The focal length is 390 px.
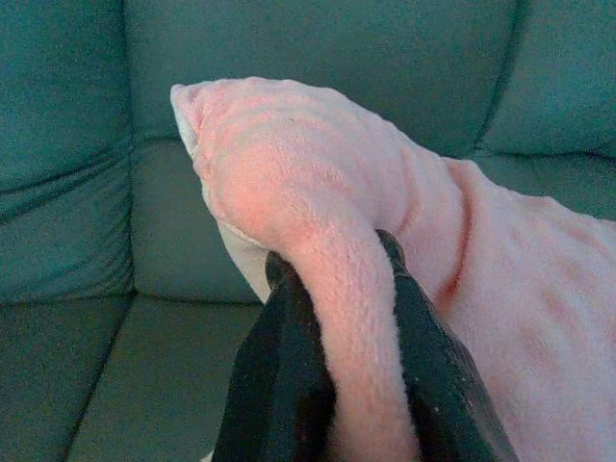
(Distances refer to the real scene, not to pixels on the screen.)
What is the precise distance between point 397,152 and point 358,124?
0.054 feet

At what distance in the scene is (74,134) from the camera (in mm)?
420

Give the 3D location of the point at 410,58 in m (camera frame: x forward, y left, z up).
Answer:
(0.429, -0.109, 0.193)

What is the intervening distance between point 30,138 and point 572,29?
611 mm

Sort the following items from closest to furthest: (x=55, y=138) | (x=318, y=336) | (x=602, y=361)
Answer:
(x=318, y=336) < (x=602, y=361) < (x=55, y=138)

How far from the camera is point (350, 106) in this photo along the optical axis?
0.426ft

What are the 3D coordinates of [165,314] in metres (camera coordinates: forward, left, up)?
(0.505, 0.192, -0.107)

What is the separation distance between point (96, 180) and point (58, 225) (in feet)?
0.224

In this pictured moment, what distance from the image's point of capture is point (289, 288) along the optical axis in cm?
6.5

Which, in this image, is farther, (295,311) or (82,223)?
(82,223)

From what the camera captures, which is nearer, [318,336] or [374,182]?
[318,336]

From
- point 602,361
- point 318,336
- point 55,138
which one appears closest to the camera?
point 318,336

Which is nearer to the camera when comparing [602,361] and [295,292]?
[295,292]

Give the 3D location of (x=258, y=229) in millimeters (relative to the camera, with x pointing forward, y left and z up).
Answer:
(73, 10, 0)

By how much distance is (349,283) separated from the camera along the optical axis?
0.200ft

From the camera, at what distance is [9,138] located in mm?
392

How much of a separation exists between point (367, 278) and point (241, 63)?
406mm

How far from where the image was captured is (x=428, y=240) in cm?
11.6

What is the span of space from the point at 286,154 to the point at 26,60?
0.423 metres

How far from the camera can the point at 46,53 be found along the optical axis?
37.4cm

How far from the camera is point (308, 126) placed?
3.87 inches

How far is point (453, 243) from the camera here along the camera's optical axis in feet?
0.398
